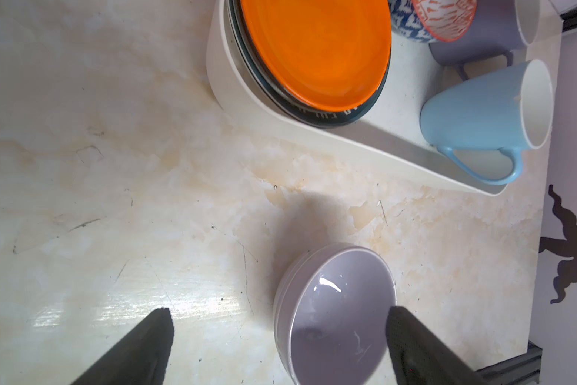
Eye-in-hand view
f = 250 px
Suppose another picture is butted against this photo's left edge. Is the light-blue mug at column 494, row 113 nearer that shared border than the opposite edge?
no
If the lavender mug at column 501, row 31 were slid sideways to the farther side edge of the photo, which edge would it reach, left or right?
left
